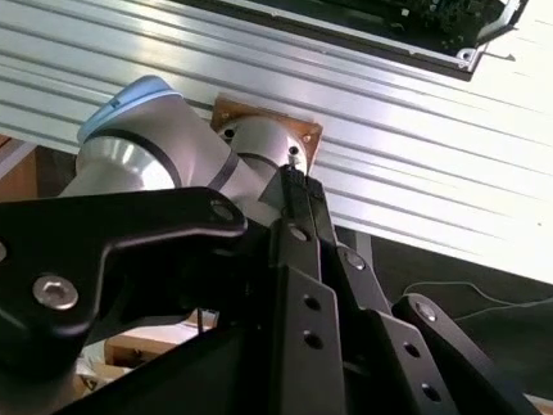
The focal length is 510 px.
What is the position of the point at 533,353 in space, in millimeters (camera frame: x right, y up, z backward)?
(1067, -611, -2136)

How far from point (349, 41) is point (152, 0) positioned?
0.308 metres

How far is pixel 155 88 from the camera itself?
1.763 ft

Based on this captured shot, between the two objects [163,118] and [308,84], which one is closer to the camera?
[163,118]

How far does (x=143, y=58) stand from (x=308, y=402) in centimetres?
71.2

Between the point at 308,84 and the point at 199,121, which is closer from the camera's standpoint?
the point at 199,121

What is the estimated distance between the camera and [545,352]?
2125 mm

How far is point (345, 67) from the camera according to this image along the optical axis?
2.279ft

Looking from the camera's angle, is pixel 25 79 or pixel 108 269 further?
pixel 25 79

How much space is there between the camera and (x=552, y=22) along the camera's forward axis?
2.107 ft

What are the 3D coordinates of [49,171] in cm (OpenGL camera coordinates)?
(-82.4, 13.0, -180.0)

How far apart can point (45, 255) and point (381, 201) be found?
74.8 cm

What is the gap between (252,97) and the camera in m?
0.728

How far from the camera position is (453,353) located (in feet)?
0.354

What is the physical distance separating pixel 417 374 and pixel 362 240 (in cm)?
163.0

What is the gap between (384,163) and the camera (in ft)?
2.509

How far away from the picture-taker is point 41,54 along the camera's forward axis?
72.2 cm

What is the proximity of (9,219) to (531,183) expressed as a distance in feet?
2.598

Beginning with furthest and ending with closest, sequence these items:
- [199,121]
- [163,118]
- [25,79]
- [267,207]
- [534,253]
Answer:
[534,253]
[25,79]
[199,121]
[163,118]
[267,207]

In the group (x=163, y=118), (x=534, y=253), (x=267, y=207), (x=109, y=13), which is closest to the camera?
(x=267, y=207)

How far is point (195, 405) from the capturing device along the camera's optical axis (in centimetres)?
7.0

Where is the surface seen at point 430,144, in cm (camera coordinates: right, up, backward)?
(21.8, 8.9, -74.2)

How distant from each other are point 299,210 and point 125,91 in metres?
0.429
